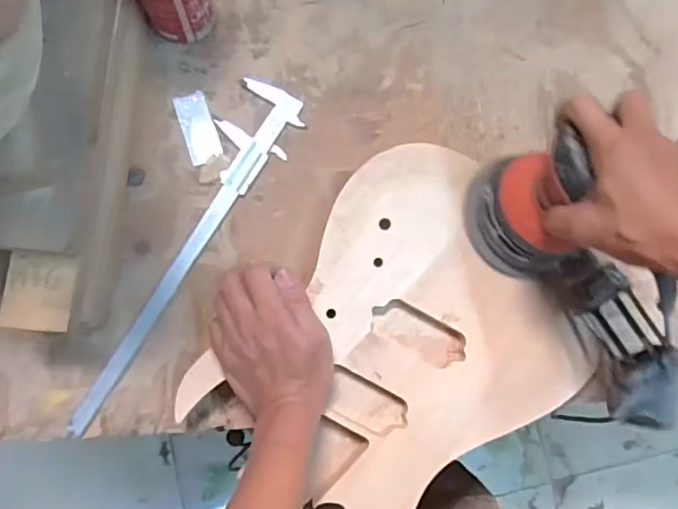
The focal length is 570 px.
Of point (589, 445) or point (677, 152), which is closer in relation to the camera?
point (677, 152)

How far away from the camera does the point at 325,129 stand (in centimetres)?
59.1

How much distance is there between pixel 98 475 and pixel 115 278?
853 millimetres

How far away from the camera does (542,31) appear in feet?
2.017

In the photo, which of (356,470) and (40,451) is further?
(40,451)

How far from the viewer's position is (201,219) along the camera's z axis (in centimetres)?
57.0

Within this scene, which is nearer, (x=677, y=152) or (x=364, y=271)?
(x=677, y=152)

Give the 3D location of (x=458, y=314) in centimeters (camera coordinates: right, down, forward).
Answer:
(11.2, 5.7, 53.2)

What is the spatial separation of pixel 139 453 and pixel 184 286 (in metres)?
0.815

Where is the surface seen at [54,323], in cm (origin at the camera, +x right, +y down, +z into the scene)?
(-23.7, 5.8, 47.1)

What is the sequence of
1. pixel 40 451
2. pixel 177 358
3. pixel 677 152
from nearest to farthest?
pixel 677 152 → pixel 177 358 → pixel 40 451

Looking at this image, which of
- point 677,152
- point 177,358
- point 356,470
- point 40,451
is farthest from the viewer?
point 40,451

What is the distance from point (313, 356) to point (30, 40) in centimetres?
30.6

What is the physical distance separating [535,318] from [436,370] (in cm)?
10.7

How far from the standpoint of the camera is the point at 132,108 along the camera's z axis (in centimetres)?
56.3

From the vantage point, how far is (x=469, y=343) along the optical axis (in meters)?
0.529

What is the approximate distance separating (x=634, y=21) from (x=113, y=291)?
62.3 centimetres

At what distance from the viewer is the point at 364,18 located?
60.7cm

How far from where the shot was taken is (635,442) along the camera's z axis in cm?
129.0

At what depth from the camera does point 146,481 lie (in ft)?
3.995

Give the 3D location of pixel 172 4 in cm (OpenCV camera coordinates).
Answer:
(-15.2, -22.8, 51.5)

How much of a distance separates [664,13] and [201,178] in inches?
21.29

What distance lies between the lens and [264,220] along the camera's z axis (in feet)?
1.902
